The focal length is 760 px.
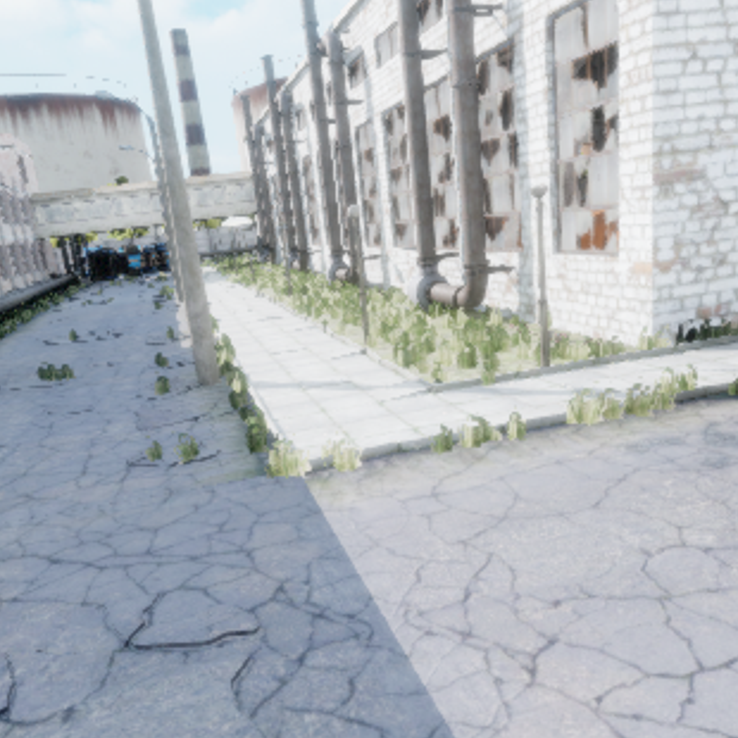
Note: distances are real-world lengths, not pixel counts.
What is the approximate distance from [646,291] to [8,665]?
13290 mm

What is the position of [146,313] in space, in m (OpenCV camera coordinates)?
(-10.56, -2.48, 36.21)

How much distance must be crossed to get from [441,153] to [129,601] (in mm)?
21317

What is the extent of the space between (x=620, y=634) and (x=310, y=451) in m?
6.26

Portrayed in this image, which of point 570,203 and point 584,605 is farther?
point 570,203

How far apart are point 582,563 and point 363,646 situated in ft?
7.44

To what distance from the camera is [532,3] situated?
18.5 metres

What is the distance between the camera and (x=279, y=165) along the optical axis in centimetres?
4954

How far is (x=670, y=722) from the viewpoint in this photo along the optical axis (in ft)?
15.1

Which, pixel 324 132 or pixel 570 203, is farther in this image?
pixel 324 132

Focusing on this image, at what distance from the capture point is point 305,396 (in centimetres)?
1485

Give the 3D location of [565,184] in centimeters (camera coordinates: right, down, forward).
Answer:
(478, -440, 1946)

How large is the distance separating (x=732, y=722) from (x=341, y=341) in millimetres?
17016

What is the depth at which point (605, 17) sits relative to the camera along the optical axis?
37962mm

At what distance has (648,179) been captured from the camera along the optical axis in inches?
592

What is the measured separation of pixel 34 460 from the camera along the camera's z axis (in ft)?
40.4

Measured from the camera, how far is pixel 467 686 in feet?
16.9

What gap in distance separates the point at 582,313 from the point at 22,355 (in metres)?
18.5

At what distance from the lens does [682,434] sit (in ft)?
33.3

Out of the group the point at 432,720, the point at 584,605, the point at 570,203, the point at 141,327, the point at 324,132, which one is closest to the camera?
the point at 432,720

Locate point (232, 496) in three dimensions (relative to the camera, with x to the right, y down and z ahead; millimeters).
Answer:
(-1760, 1661, 9578)

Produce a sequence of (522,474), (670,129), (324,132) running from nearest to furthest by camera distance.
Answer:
(522,474) < (670,129) < (324,132)

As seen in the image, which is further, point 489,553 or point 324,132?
point 324,132
